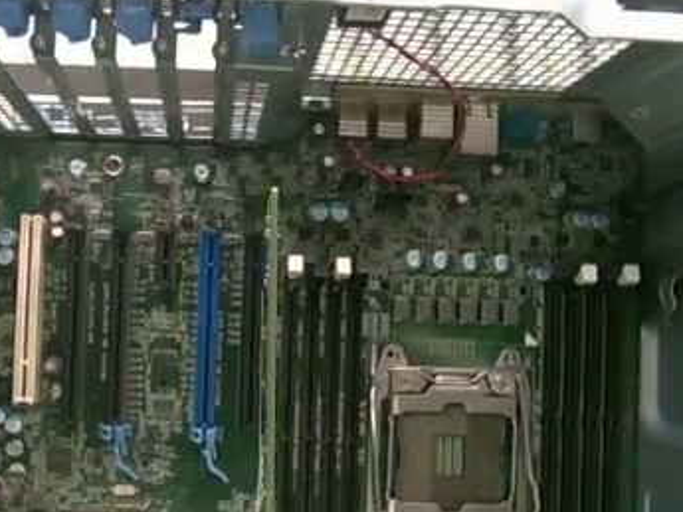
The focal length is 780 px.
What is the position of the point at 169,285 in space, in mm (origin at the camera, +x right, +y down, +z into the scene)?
(-80, 14, 358)

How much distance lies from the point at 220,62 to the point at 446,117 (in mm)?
129

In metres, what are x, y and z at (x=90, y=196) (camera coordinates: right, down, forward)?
(-0.118, -0.028, 0.358)

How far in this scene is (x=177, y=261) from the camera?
14.09 inches

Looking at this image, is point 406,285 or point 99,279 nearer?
point 99,279

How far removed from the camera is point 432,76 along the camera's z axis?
0.34 m

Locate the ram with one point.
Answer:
(274, 392)

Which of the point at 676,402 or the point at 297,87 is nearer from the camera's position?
the point at 297,87

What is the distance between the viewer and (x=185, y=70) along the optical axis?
27.0 centimetres

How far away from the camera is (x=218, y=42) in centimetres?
26.3

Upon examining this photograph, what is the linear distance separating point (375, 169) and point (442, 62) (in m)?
0.07

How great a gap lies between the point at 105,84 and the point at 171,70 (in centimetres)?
3.1

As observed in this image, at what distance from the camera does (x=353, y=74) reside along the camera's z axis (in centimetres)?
33.5

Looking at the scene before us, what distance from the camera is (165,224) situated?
0.36 m

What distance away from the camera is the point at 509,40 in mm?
301

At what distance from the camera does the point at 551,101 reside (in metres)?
0.37

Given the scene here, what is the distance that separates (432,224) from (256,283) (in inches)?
3.51

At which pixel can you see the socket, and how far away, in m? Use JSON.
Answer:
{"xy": [452, 455], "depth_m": 0.370}

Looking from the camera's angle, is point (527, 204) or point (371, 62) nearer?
point (371, 62)
